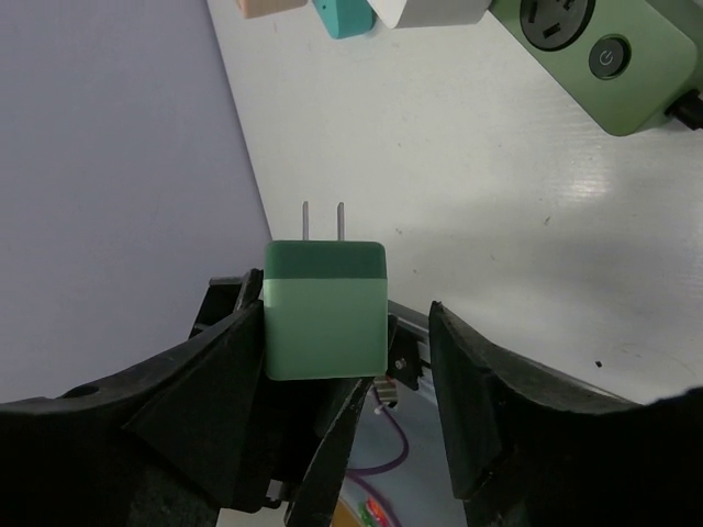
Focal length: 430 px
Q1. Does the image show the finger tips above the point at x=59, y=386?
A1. Yes.

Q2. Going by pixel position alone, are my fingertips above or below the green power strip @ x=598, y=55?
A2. In the 2D image, the fingertips are below the green power strip @ x=598, y=55.

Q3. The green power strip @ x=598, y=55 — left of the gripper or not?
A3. No

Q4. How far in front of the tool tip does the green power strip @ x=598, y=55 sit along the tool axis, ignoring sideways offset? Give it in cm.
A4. The green power strip @ x=598, y=55: 10 centimeters.

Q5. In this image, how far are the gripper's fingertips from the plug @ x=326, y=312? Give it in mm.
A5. Approximately 14 millimeters.

